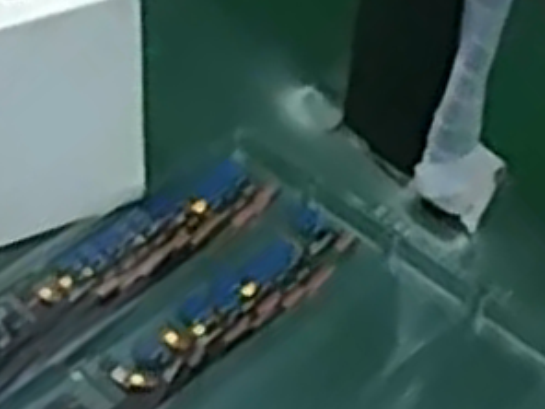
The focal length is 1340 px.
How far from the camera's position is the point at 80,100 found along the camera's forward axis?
491 millimetres

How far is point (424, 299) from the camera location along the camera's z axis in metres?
0.505

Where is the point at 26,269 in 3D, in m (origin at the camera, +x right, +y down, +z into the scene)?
(-0.093, 0.025, 0.503)

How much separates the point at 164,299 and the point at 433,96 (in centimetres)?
12.6

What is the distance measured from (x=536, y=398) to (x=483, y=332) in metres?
0.034

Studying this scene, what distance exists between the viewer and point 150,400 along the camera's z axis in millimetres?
463

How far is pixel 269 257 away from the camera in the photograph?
1.706ft

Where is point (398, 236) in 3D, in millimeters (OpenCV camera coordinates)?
(48, 13, 526)

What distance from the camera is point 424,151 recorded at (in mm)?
526

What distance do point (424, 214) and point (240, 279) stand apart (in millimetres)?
83

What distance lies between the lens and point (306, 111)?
584 mm

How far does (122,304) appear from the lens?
494mm

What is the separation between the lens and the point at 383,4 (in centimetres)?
51.8

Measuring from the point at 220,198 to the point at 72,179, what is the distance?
0.208ft

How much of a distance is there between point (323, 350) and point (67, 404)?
0.310 ft

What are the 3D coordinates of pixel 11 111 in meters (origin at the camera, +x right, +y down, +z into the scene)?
(-0.094, -0.034, 0.480)

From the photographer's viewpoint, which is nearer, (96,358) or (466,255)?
(96,358)

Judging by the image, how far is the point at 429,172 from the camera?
0.528 meters

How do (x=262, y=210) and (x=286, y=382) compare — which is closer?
(x=286, y=382)

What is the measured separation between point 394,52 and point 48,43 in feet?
0.446
